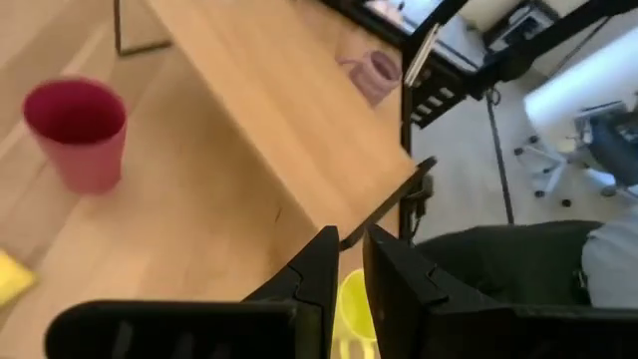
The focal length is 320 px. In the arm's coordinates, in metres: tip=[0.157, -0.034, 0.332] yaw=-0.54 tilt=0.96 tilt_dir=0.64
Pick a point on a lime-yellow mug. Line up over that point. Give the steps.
Lime-yellow mug: pixel (353, 329)
Where the gripper would land: (188, 326)
Offset right in the image ≈ 0.186 m
Offset up in the image ≈ -0.001 m
Image right, in the arm's axes = (cos(yaw), sin(yaw)) = (cos(-0.54), sin(-0.54)) = (0.858, -0.514)
Image up, in the arm's axes = (-sin(yaw), cos(yaw)) = (0.514, 0.858)
Move = offset right × image right + offset up × image up = 0.186 × (0.858, -0.514) + (-0.001) × (0.514, 0.858) = (0.159, -0.096) m
New position = tip + move = (0.157, -0.034) + (0.159, -0.096) = (0.316, -0.130) m
Distance to move = √(0.159² + (-0.096)²) = 0.186 m
Lined up already (within 0.02 m)? 0.186 ≥ 0.02, so no
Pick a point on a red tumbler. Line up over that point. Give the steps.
Red tumbler: pixel (74, 110)
Where the gripper would land: (188, 326)
Offset right in the image ≈ -0.162 m
Offset up in the image ≈ 0.185 m
Image right, in the arm's axes = (cos(yaw), sin(yaw)) = (cos(-0.54), sin(-0.54)) = (0.858, -0.514)
Image up, in the arm's axes = (-sin(yaw), cos(yaw)) = (0.514, 0.858)
Move = offset right × image right + offset up × image up = -0.162 × (0.858, -0.514) + 0.185 × (0.514, 0.858) = (-0.044, 0.242) m
New position = tip + move = (0.157, -0.034) + (-0.044, 0.242) = (0.113, 0.208) m
Distance to move = √((-0.044)² + 0.242²) = 0.246 m
Lined up already (within 0.02 m)? 0.246 ≥ 0.02, so no
